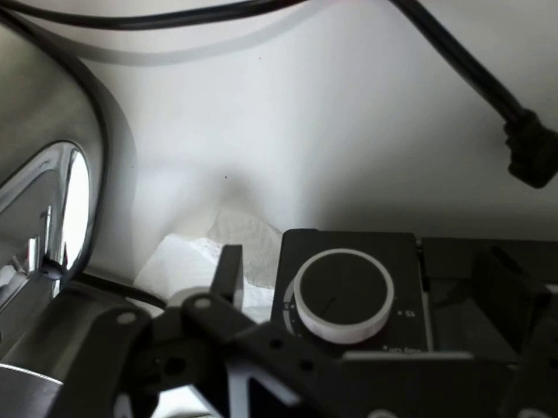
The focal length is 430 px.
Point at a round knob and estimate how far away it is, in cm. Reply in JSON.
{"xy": [344, 289], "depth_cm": 18.6}
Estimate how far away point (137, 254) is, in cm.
30.0
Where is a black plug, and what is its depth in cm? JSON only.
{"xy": [543, 150], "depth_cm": 17.9}
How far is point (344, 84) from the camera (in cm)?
20.1
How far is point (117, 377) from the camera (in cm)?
8.7
